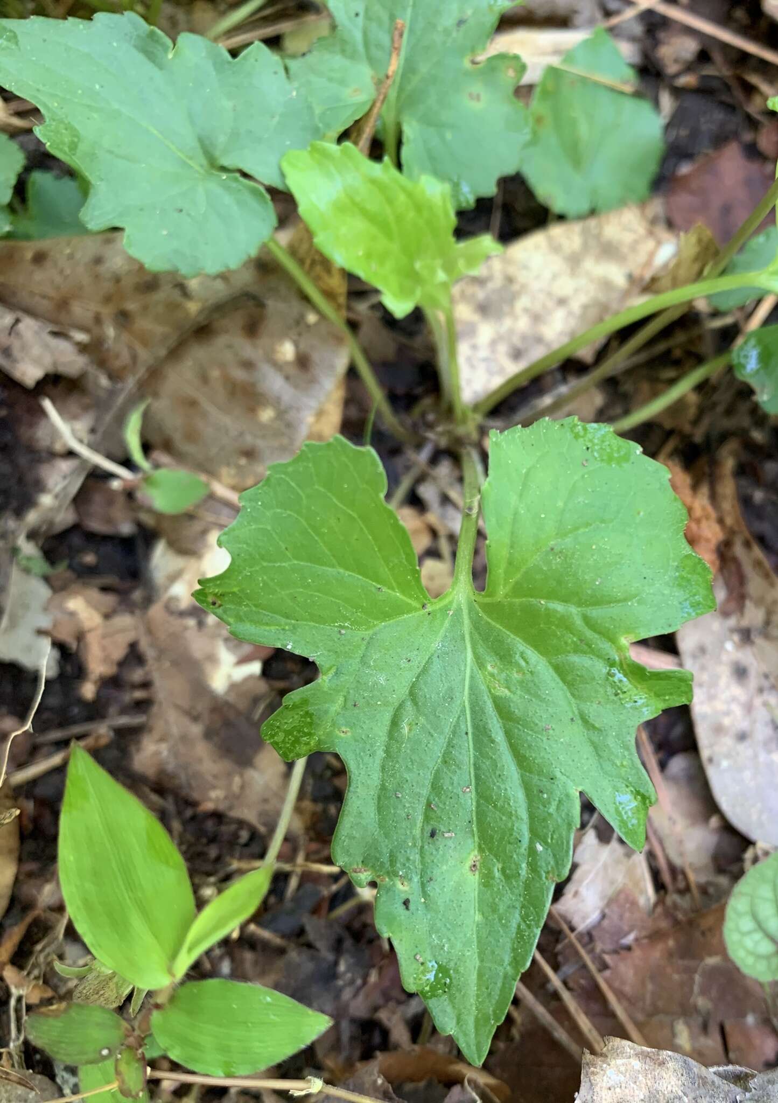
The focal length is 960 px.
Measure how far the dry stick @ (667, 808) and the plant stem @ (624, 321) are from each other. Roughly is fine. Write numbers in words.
three inches
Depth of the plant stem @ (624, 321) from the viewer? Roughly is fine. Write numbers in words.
five inches
